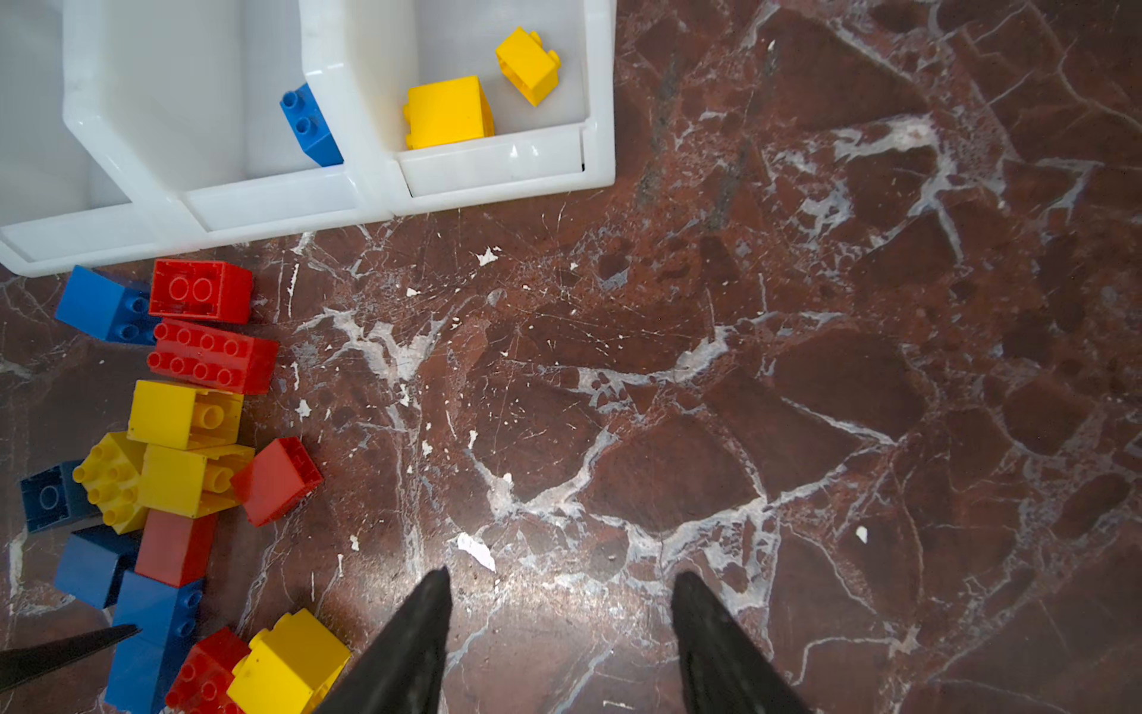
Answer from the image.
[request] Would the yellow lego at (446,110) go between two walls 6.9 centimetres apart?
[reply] yes
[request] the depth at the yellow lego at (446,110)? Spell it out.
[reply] twenty-one centimetres
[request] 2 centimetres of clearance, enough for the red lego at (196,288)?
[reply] no
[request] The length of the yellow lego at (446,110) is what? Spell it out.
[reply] four centimetres
